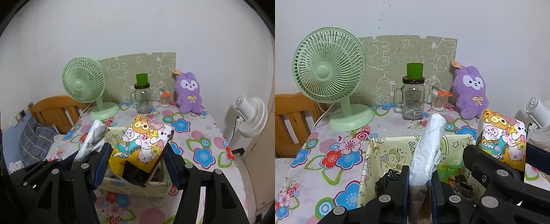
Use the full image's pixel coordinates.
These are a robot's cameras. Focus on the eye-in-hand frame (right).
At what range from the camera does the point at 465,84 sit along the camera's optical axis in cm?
52.2

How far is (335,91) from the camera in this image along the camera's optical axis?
361mm

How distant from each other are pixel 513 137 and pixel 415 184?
3.78 inches

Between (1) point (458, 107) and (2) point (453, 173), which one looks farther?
(1) point (458, 107)

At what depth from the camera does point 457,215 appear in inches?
2.41

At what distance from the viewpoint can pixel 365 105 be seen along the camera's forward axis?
56.5 cm

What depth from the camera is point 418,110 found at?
1.616 ft

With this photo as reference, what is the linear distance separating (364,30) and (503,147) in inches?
22.23

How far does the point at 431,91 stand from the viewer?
62.4 centimetres

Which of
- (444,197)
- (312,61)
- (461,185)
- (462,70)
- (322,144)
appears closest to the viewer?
(444,197)

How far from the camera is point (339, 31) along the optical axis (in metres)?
0.292

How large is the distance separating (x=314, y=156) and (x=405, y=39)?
494mm

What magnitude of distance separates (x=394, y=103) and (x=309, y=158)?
1.289 feet

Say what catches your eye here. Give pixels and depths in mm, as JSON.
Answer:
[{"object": "basket", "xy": [367, 175], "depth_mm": 193}, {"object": "crinkly white bag", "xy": [427, 146], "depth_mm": 111}]

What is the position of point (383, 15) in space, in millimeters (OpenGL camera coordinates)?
(-107, 360, -465)

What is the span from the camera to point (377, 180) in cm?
22.9

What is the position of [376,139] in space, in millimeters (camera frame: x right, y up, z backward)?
(-64, -48, -256)

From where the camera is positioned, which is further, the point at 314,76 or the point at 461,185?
the point at 314,76
